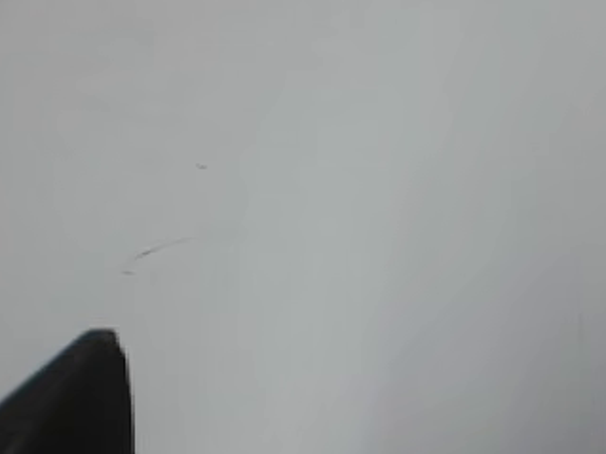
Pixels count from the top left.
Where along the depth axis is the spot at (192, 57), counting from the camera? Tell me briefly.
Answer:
The camera is 445 millimeters from the spot at (192, 57).
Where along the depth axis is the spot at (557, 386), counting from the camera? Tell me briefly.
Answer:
The camera is 339 millimeters from the spot at (557, 386).
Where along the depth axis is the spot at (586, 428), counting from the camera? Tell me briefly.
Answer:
The camera is 329 millimeters from the spot at (586, 428).
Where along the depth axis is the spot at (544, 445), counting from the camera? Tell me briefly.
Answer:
The camera is 328 millimeters from the spot at (544, 445).
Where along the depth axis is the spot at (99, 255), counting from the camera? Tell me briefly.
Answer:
The camera is 391 millimeters from the spot at (99, 255).
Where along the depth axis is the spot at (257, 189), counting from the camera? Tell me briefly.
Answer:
The camera is 400 millimeters from the spot at (257, 189).
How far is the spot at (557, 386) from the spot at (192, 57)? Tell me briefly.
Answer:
I'd say 227 millimeters.
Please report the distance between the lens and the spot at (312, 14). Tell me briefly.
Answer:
I'd say 452 millimeters.
